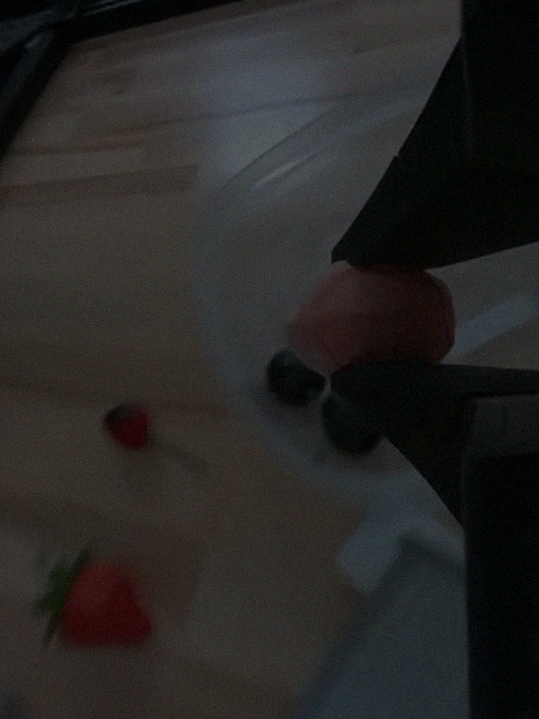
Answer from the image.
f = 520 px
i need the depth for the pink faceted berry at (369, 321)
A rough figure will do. 0.09 metres
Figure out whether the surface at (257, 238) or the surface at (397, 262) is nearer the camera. The surface at (397, 262)
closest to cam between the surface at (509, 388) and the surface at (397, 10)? The surface at (509, 388)
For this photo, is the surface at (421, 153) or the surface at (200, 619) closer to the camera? The surface at (421, 153)
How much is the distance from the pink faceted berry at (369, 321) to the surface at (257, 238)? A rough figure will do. 0.20 metres
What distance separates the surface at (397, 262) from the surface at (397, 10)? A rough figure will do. 0.33 metres
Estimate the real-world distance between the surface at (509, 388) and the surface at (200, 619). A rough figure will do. 0.18 metres
